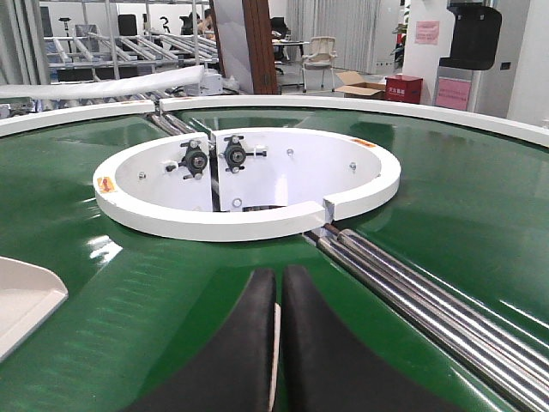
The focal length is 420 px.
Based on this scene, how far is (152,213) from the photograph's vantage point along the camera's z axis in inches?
26.72

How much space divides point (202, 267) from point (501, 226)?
0.506 m

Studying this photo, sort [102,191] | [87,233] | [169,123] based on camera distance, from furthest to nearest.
[169,123]
[102,191]
[87,233]

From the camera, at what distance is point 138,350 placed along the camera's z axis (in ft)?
1.499

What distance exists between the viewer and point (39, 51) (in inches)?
98.98

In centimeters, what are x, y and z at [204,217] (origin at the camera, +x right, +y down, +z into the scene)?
(-11.1, 3.9, 66.5)

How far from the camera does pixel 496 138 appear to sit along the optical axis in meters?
1.253

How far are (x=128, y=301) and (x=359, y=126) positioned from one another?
1.030 metres

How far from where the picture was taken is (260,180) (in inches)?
47.96

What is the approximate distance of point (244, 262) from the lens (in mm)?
616

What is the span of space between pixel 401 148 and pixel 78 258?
85.8 cm

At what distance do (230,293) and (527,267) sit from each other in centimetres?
42.2

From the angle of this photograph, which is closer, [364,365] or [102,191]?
[364,365]

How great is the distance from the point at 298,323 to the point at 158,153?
1.002m

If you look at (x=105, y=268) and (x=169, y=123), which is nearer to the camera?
(x=105, y=268)

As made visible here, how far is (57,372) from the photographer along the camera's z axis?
1.409ft

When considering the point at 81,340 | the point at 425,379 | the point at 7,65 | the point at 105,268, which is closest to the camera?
the point at 425,379

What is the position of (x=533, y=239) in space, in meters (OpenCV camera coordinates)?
(0.411, 0.075, 0.687)

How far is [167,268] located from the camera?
23.67 inches

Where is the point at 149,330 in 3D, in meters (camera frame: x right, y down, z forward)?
(-0.143, 0.157, 0.485)

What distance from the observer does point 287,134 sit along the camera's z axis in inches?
46.45

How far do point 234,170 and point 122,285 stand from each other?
65.7 centimetres
